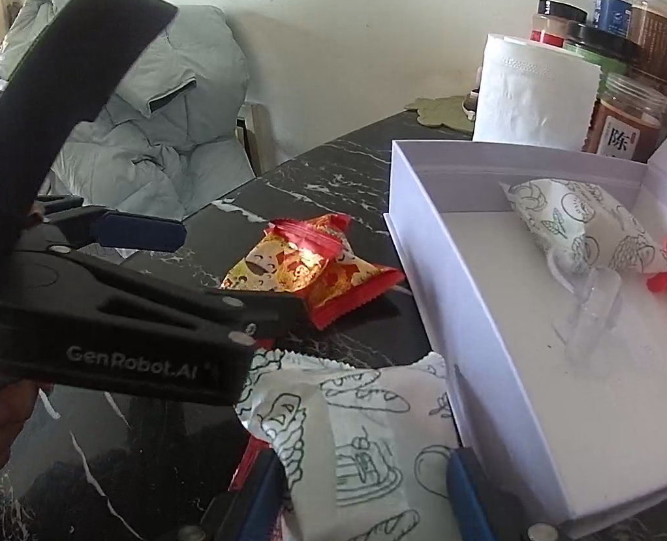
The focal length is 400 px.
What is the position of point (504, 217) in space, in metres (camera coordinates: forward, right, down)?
(0.271, 0.121, -0.042)

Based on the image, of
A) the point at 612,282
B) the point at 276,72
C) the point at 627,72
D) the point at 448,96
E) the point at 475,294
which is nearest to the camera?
the point at 475,294

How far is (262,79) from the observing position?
0.787 m

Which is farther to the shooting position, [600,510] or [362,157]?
[362,157]

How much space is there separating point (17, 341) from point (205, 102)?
75.9 cm

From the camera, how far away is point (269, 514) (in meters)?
0.086

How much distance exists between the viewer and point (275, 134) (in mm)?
856

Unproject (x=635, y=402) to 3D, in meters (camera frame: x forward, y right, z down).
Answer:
(0.150, 0.150, 0.058)

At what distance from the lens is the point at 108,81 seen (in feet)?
0.277

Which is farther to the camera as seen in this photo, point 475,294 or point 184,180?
point 184,180

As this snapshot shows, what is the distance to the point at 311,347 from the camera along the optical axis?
194 mm

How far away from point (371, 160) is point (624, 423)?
0.291 meters

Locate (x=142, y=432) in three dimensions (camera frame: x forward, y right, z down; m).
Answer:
(0.161, -0.091, 0.071)

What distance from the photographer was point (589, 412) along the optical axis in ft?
0.493

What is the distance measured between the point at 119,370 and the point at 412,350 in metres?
0.138

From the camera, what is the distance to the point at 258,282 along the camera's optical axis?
195 millimetres

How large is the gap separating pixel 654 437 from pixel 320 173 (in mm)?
307

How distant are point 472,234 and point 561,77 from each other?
134mm

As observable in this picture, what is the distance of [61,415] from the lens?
0.555 feet

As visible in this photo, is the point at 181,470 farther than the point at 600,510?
Yes

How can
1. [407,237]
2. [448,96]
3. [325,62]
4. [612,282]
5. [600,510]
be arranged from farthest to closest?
[325,62], [448,96], [407,237], [612,282], [600,510]

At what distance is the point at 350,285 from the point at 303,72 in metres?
0.648

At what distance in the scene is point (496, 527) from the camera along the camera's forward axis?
6.7 cm
